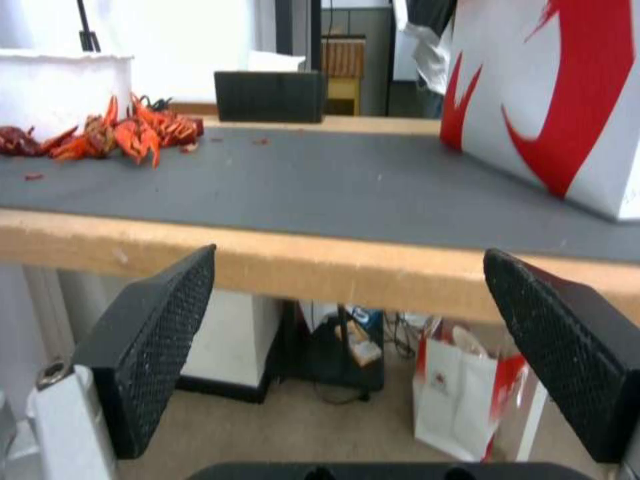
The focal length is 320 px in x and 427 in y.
Question: How distant is point (x=595, y=39) from point (x=199, y=46)? Use inches.
Answer: 33.7 inches.

Question: Which object lies further away from the lens, point (x=276, y=450) or point (x=580, y=409)?
Answer: Point (x=276, y=450).

Question: Compute the depth of point (x=359, y=288) in camera coordinates. Use inches.
Answer: 7.7 inches.

Question: Looking at this photo, what's the depth of point (x=595, y=39)? Use inches.
Answer: 9.6 inches.

Question: Does the camera see point (x=199, y=46) at a greater distance than point (x=45, y=335)? True or false?
Answer: False.

